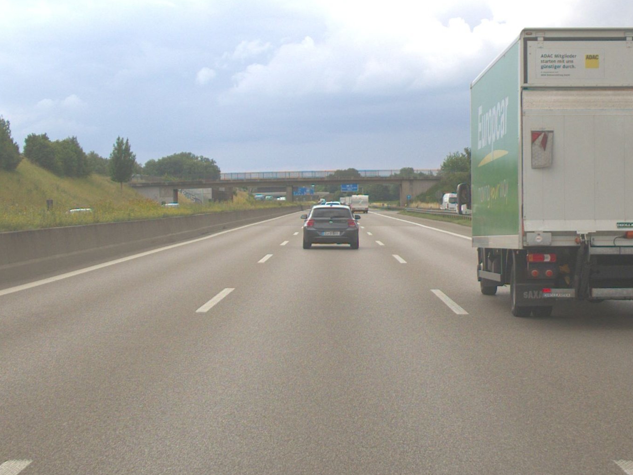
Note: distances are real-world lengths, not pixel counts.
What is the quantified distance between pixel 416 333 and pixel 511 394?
562 cm

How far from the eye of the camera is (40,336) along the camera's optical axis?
17.4 m

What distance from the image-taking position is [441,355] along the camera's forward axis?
15545 mm

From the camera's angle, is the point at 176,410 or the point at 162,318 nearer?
the point at 176,410

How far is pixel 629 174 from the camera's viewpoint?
677 inches

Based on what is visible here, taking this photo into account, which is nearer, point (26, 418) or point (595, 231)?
point (26, 418)

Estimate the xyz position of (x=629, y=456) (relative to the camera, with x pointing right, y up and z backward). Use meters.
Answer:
(1.87, -1.30, -9.49)

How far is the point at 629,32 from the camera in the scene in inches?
678

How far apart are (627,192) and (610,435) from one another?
23.9 feet

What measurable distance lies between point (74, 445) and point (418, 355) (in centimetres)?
614

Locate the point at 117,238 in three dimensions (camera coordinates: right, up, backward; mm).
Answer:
(-5327, -39, -42871)

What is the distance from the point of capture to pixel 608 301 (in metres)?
17.6

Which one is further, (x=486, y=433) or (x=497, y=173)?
(x=497, y=173)

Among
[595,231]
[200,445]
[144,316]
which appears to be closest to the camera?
[200,445]

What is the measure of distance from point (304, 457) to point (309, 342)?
7458 mm

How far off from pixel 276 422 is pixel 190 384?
230cm

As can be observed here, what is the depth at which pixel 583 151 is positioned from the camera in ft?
55.6

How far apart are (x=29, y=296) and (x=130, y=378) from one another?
38.5 ft

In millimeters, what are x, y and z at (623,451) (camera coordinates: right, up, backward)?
(1865, -1290, -9663)

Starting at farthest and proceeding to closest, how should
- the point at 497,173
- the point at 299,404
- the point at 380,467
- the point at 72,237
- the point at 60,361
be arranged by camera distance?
the point at 72,237 → the point at 497,173 → the point at 60,361 → the point at 299,404 → the point at 380,467

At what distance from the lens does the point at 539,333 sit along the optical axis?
17.9 meters

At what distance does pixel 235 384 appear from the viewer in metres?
13.1

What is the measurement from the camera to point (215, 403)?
12.0m
